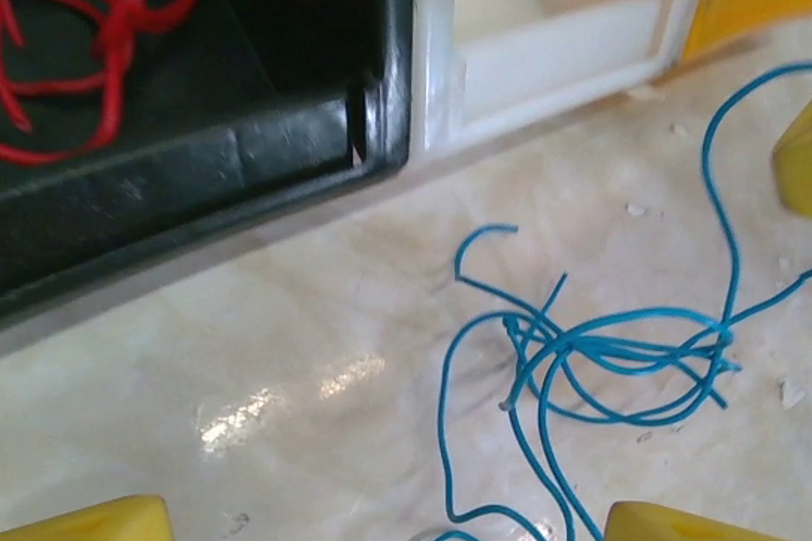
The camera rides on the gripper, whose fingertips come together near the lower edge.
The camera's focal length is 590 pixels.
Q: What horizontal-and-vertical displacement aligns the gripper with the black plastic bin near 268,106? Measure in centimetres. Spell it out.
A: Left three centimetres; up six centimetres
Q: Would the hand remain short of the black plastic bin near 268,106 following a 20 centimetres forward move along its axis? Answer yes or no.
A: No
